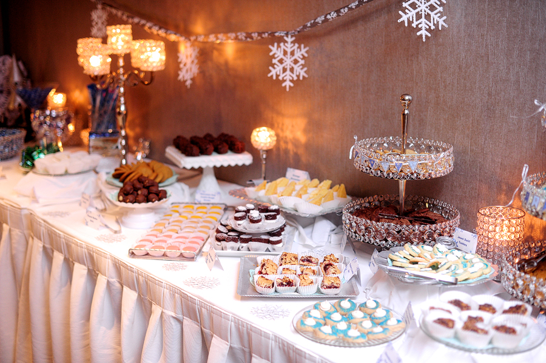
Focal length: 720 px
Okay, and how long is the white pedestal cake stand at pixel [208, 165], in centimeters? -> About 27.8cm.
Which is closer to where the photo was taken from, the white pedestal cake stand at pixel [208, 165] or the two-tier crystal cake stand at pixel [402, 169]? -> The nearer one is the two-tier crystal cake stand.
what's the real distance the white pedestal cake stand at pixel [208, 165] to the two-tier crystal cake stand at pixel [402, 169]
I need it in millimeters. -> About 807mm, straight-line.
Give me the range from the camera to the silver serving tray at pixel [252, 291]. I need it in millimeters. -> It's roughly 1666mm from the lens.
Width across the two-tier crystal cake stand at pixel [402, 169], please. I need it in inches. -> About 10.8in across.
